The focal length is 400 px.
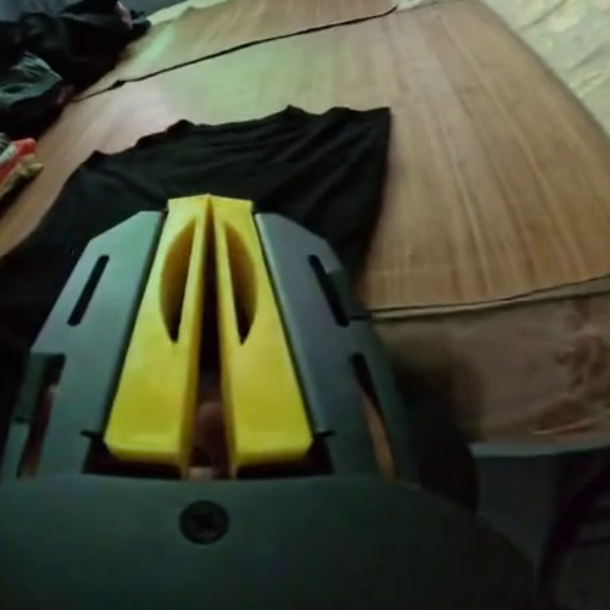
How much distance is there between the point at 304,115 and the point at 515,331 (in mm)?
418

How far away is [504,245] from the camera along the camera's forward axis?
343 mm

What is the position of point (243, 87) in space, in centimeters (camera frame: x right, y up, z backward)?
(-10.6, 41.5, -68.7)

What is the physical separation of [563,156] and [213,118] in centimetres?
54.6

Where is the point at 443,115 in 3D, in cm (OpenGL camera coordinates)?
(19.2, 23.5, -48.0)

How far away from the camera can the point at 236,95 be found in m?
0.676

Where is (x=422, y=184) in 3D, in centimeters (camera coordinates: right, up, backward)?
(13.1, 12.4, -42.0)

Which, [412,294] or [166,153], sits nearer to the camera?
[412,294]

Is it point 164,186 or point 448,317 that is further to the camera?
point 164,186

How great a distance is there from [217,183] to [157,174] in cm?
12.9

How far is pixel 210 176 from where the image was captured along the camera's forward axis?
519mm

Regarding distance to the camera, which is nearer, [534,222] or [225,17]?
[534,222]

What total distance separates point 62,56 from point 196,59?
1.732 feet

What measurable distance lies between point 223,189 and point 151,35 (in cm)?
115.3

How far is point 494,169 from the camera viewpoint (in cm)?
40.0

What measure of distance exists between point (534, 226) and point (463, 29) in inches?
19.91

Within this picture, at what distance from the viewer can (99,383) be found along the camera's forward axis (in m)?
0.066

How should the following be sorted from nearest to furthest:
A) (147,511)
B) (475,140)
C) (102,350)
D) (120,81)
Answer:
(147,511), (102,350), (475,140), (120,81)

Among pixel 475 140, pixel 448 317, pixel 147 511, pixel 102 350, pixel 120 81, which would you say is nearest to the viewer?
pixel 147 511

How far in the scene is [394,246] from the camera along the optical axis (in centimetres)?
38.2

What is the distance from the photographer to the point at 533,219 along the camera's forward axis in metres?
0.348

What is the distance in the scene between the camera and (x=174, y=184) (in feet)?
1.726

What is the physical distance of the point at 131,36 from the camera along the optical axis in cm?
118.5
